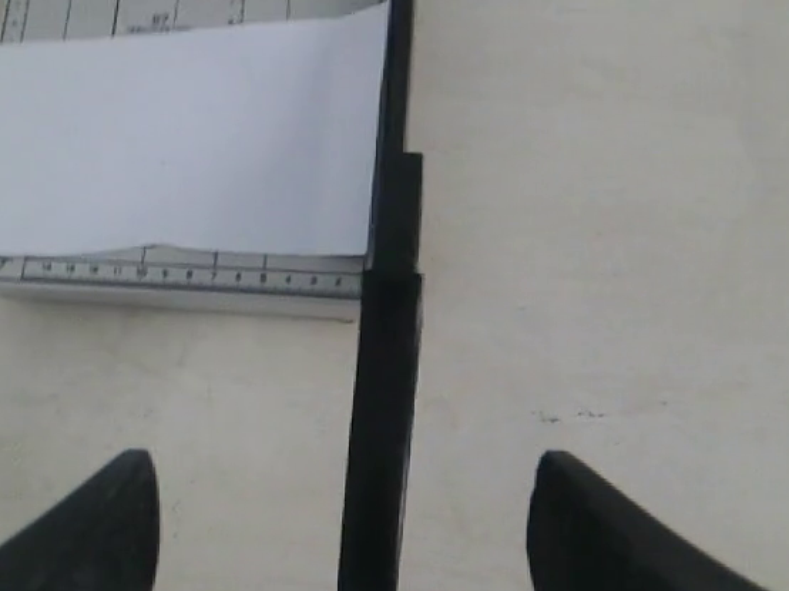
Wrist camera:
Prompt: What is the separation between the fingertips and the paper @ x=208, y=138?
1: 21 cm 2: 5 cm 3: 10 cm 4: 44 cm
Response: 1

